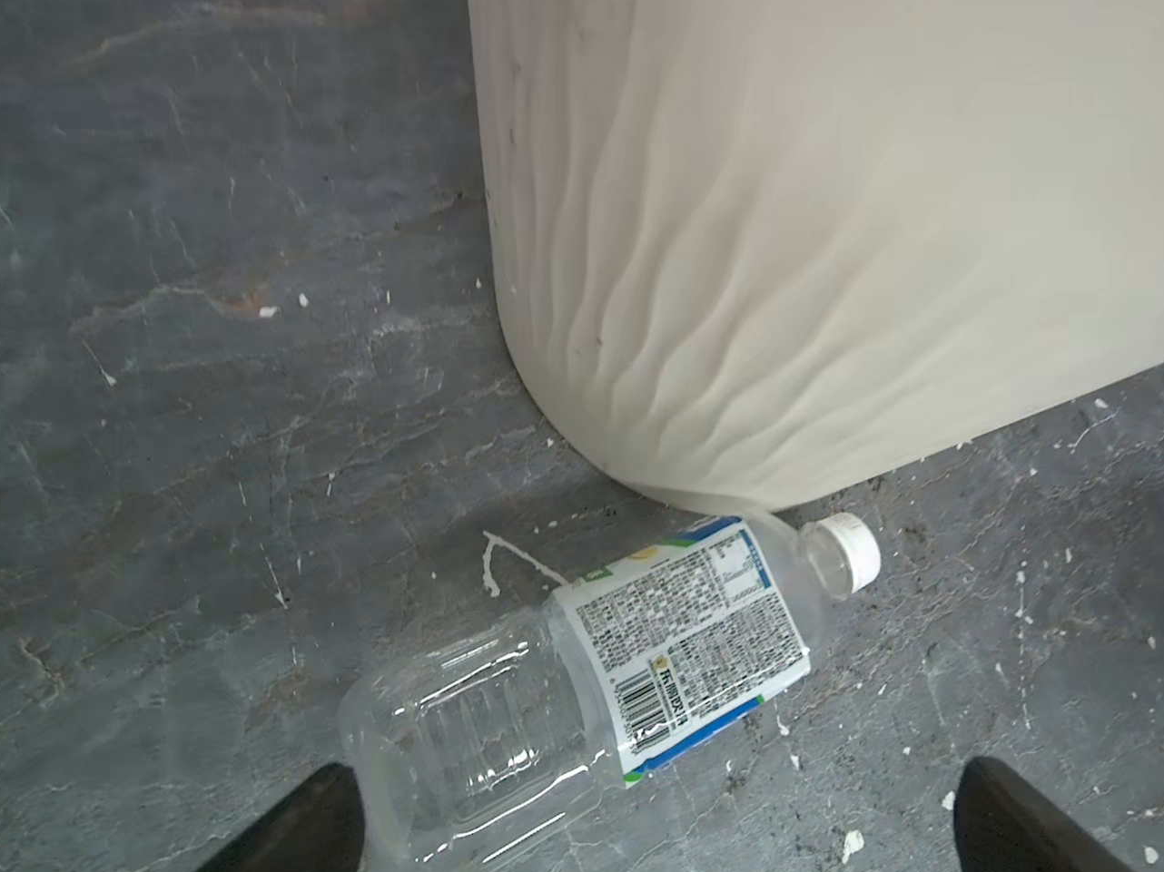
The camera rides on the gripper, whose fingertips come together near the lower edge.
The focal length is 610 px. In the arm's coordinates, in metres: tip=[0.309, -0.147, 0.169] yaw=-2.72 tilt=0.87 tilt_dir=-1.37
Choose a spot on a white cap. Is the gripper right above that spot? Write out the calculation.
White cap: at (846, 527)
Where the gripper would land: (574, 765)
Offset right in the picture: about 0.109 m
Offset up in the picture: about 0.078 m
Picture right, in the arm's axes = (cos(yaw), sin(yaw)) = (cos(-2.72), sin(-2.72)) = (-0.912, -0.409)
Picture up, in the arm's axes = (-sin(yaw), cos(yaw)) = (0.409, -0.912)
Move = offset right * picture right + offset up * picture up = 0.109 * (-0.912, -0.409) + 0.078 * (0.409, -0.912) = (-0.068, -0.116) m
Target = tip + move = (0.309, -0.147) + (-0.068, -0.116) = (0.241, -0.263) m
Distance to move = sqrt((-0.068)^2 + (-0.116)^2) = 0.134 m
Lined up (within 0.02 m)? 0.134 >= 0.02, so no
